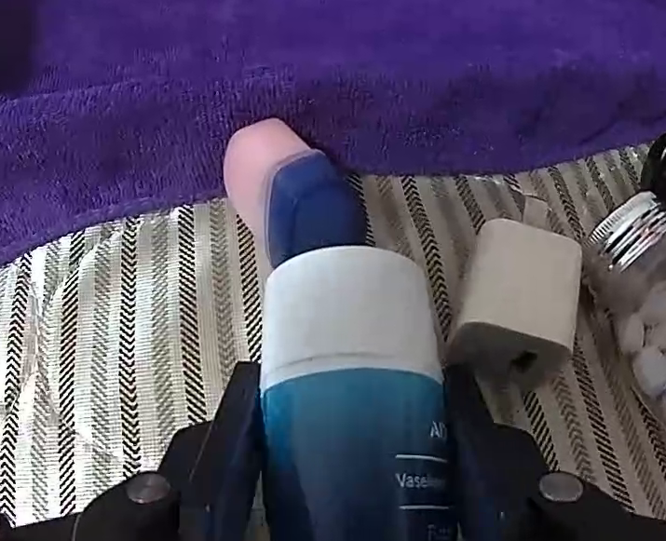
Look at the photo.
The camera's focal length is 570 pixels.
Give me the depth of the spot at (580, 190).
a. 166 mm
b. 78 mm

a. 166 mm

Depth check: is the spot at (317, 376) in front of the spot at (101, 172) from the camera's point of view?
a. No
b. Yes

b. Yes

Which is nearest the camera out of the spot at (653, 540) and the spot at (577, 371)?
a. the spot at (653, 540)
b. the spot at (577, 371)

a. the spot at (653, 540)

distance the spot at (101, 172) and the spot at (317, 376)
a. 268 mm
b. 82 mm
c. 148 mm

b. 82 mm

Depth to the spot at (630, 383), please.
a. 34 mm
b. 68 mm
c. 133 mm

c. 133 mm

I want to know how far the spot at (111, 140) is from the camera.
a. 130 mm
b. 266 mm

a. 130 mm

